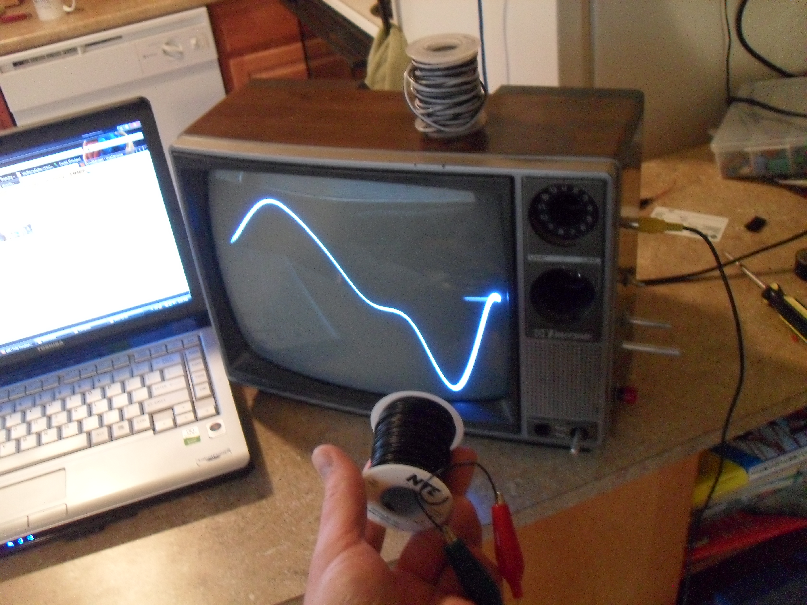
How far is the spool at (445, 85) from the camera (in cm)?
66.8
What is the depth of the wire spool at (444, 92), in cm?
66.8
